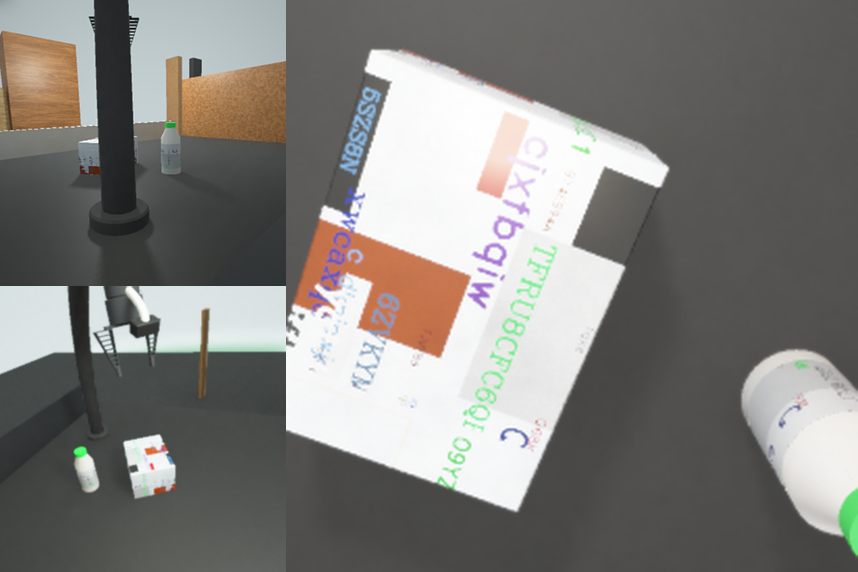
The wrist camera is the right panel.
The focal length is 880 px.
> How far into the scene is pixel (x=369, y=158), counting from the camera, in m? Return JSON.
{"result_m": 0.332}
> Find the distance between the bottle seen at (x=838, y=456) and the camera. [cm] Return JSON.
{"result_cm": 35.3}
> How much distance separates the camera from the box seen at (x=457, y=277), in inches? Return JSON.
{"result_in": 13.6}
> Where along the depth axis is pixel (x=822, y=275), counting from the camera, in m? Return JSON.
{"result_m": 0.443}
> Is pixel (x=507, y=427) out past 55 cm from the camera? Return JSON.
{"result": false}
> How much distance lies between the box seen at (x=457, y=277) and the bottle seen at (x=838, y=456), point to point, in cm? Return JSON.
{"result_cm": 16.6}
